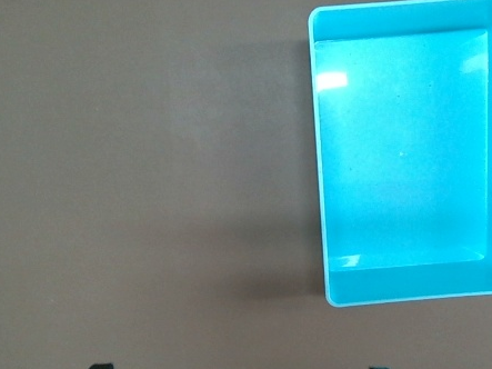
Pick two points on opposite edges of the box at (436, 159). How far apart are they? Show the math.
Actual size ≈ 31.8 cm
Endpoints: (426, 0), (445, 297)
Size in the image = sqrt((445 - 426)^2 + (297 - 0)^2) = 298 px
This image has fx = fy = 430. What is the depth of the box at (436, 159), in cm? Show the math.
Depth = focal length * actual size / size in the image = 430 * 31.8 / 298 = 45.9 cm
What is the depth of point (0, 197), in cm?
56.4
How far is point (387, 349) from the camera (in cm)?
59.7
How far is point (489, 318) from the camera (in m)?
0.59
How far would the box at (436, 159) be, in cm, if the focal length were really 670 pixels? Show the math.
Depth = focal length * actual size / size in the image = 670 * 31.8 / 298 = 71.5 cm
